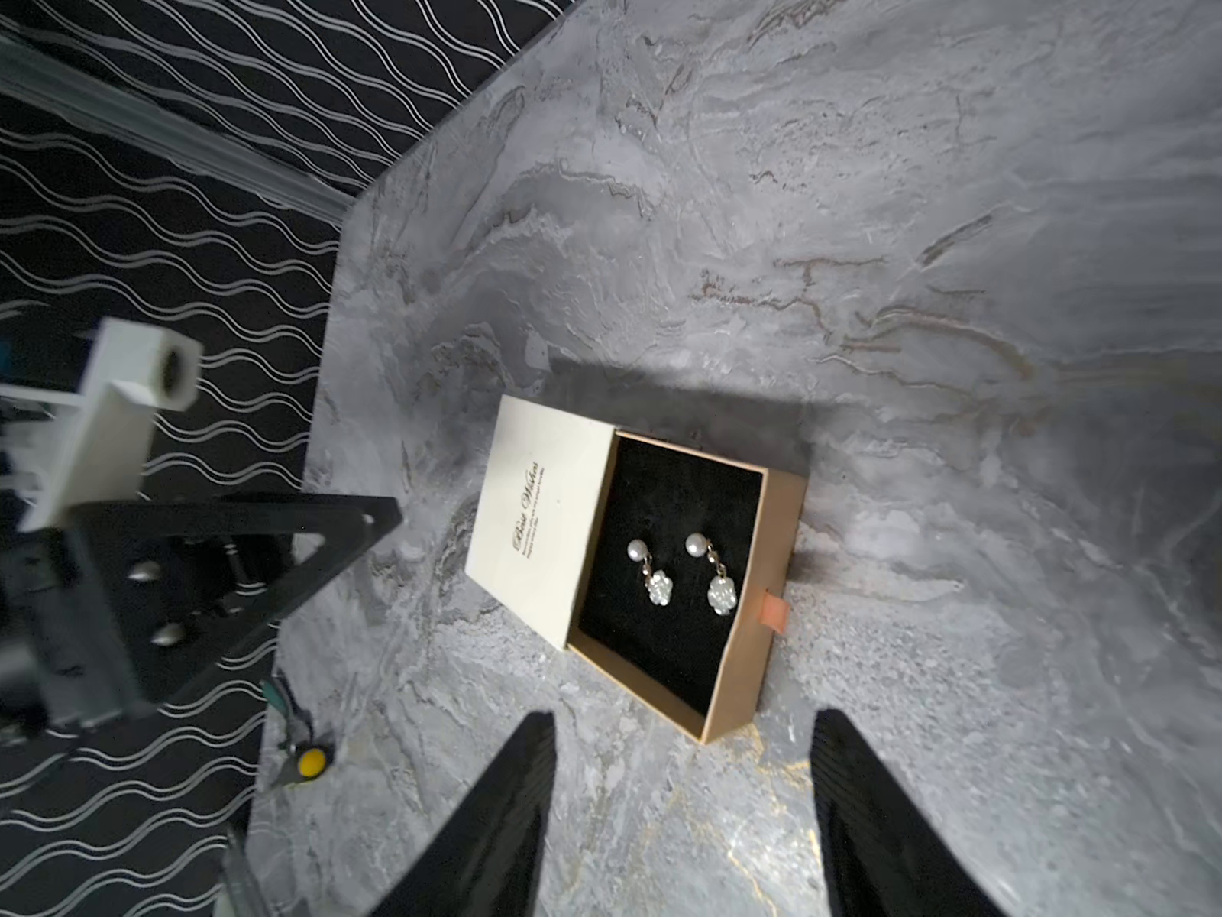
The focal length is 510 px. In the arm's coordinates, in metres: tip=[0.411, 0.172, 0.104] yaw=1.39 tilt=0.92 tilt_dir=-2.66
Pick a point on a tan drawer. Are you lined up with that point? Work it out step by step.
Tan drawer: pixel (748, 634)
Where the gripper would land if lowered straight down: (690, 741)
Error right in the picture ≈ -0.034 m (measured in the arm's xy plane; from this camera angle, the point appears right of the landing spot)
Error up in the picture ≈ 0.010 m
Picture right, in the arm's axes = (cos(yaw), sin(yaw)) = (cos(1.39), sin(1.39)) = (0.180, 0.984)
Picture up, in the arm's axes = (-sin(yaw), cos(yaw)) = (-0.984, 0.180)
Move = error right × picture right + error up × picture up = -0.034 × (0.180, 0.984) + 0.010 × (-0.984, 0.180) = (-0.016, -0.032) m
Target = tip + move = (0.411, 0.172) + (-0.016, -0.032) = (0.395, 0.140) m
Length of the move = √((-0.016)² + (-0.032)²) = 0.036 m
Lined up (within 0.02 m)? 0.036 ≥ 0.02, so no
